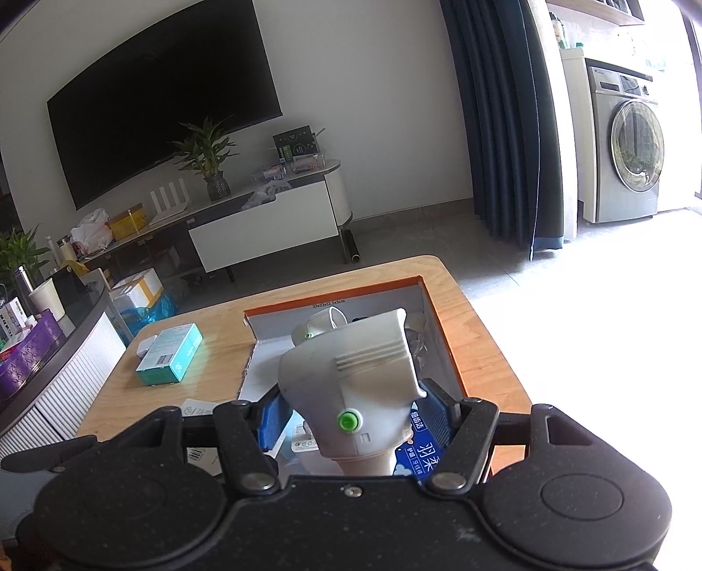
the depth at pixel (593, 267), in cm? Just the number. 102.9
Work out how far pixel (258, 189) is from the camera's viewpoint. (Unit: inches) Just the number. 48.9
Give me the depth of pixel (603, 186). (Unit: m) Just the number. 1.162
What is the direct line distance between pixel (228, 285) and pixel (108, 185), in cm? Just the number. 98.9
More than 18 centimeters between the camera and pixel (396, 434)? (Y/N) N.
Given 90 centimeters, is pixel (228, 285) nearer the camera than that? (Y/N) N.
